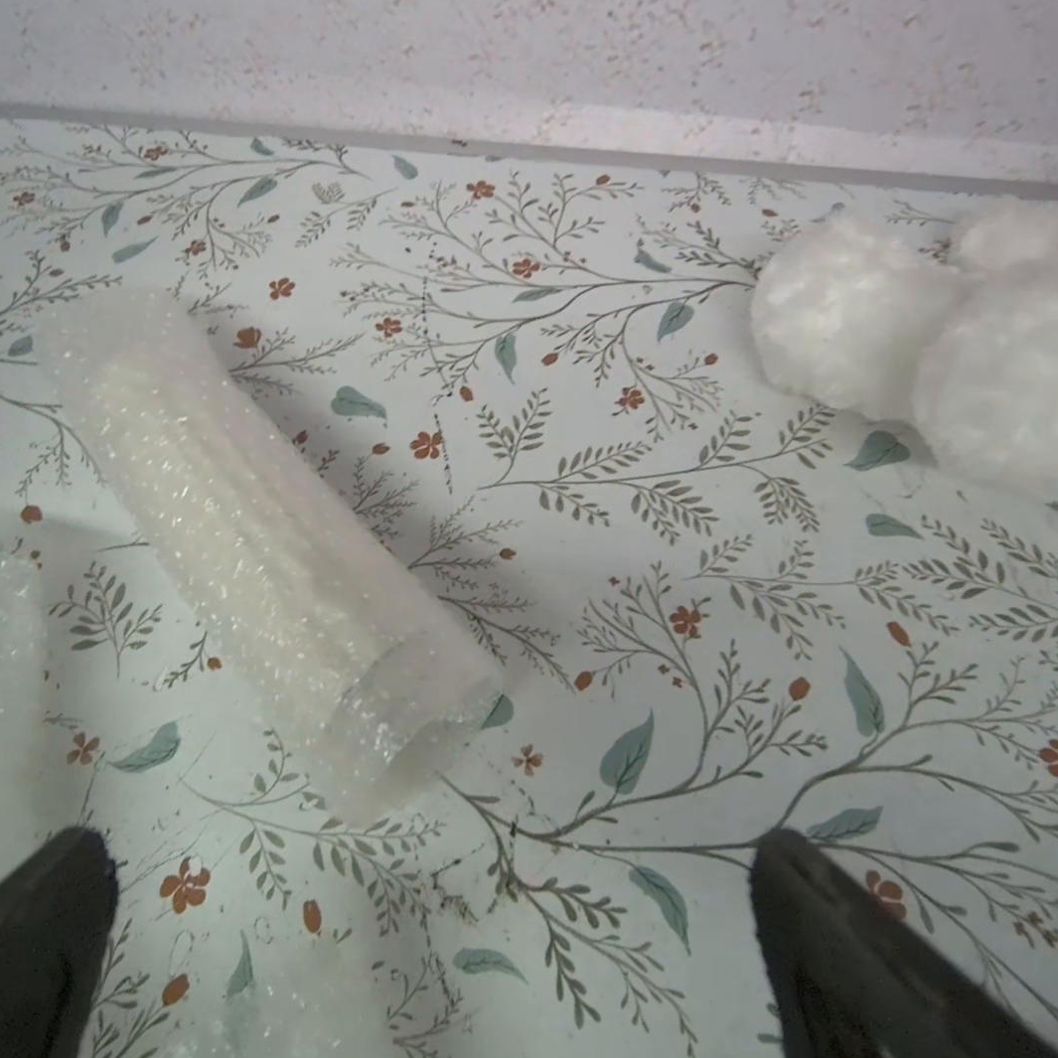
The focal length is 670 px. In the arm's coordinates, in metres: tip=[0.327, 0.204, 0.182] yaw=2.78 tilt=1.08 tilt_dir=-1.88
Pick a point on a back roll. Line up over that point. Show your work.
Back roll: at (247, 570)
Spot straight below the gripper: (482, 948)
Error right in the image ~ -0.077 m
Error up in the image ~ 0.102 m
Image right, in the arm's axes = (cos(yaw), sin(yaw)) = (cos(2.78), sin(2.78)) = (-0.935, 0.354)
Image up, in the arm's axes = (-sin(yaw), cos(yaw)) = (-0.354, -0.935)
Move = error right * image right + error up * image up = -0.077 * (-0.935, 0.354) + 0.102 * (-0.354, -0.935) = (0.036, -0.123) m
New position = tip + move = (0.327, 0.204) + (0.036, -0.123) = (0.363, 0.081) m
Distance to move = sqrt(0.036**2 + (-0.123)**2) = 0.128 m
Lined up before moving (within 0.02 m)? 0.128 >= 0.02, so no
